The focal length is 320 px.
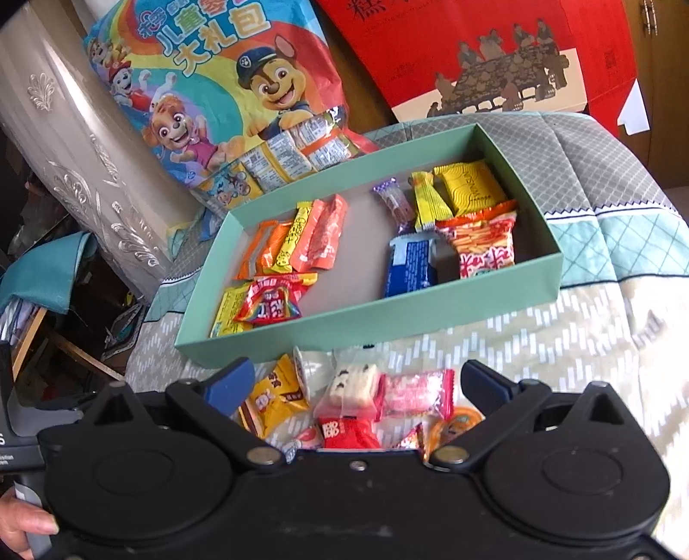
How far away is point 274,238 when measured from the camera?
41.3cm

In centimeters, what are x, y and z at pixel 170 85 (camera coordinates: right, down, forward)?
(-30.3, -32.5, 38.3)

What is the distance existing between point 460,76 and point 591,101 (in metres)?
0.258

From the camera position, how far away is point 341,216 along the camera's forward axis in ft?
1.325

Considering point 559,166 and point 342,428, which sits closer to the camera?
point 342,428

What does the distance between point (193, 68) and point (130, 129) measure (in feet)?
0.832

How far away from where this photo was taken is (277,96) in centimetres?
42.5

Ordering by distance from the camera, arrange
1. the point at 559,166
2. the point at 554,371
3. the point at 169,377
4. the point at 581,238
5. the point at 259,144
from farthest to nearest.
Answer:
the point at 259,144, the point at 169,377, the point at 559,166, the point at 581,238, the point at 554,371

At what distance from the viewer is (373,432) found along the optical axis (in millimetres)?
230

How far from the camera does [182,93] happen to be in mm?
398

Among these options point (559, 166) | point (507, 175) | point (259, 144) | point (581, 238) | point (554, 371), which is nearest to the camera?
point (554, 371)

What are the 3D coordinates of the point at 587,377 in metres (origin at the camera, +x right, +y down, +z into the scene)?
(0.167, 0.067, 0.180)

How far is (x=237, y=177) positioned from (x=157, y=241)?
1.031ft

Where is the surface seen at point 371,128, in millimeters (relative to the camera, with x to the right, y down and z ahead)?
(28, -276, 519)

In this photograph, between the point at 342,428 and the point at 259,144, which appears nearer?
the point at 342,428

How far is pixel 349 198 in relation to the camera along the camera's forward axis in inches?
17.01

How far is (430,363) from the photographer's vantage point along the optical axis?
0.250 m

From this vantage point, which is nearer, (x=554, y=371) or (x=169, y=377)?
(x=554, y=371)

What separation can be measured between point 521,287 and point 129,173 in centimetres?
74.1

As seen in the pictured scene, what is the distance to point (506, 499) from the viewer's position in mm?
40

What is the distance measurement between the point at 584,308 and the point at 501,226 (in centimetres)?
9.9

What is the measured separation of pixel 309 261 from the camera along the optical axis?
37.5 cm

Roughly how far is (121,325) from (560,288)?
4.096ft
